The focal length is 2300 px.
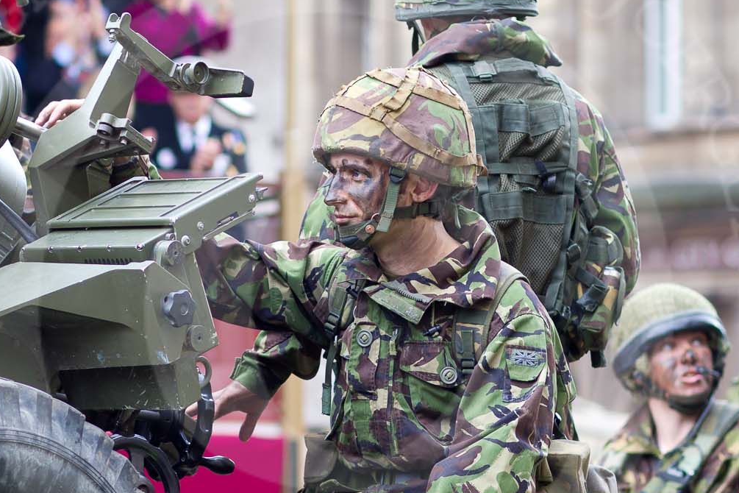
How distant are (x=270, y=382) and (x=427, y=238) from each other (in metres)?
0.61

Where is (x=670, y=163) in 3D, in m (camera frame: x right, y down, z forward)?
(3.00, -0.82, 23.03)

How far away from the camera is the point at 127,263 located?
17.1 ft

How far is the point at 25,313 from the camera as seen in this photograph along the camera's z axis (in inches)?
201

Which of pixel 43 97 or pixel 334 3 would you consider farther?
pixel 334 3

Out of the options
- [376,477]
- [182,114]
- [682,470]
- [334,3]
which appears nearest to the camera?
[376,477]

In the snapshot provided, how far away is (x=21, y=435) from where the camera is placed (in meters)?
4.77

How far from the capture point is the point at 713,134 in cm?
2318

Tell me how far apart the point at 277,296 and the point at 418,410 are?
1.57 feet

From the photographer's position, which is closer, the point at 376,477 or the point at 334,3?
the point at 376,477

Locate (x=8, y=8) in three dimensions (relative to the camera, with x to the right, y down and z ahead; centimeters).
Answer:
(-115, -76, 732)

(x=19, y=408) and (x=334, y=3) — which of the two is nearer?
(x=19, y=408)

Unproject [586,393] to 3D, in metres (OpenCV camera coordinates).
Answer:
(1.79, 1.21, 18.98)

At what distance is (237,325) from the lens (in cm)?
586

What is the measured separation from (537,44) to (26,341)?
2.10 meters

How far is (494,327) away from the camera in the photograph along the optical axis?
5.50m

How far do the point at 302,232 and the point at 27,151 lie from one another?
78cm

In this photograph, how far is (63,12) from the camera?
437 inches

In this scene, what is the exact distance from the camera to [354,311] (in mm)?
5639

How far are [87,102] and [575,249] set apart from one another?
5.74 feet

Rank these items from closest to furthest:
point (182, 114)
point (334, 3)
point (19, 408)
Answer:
point (19, 408) < point (182, 114) < point (334, 3)

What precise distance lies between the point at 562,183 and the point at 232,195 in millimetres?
1401

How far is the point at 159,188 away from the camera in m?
5.57
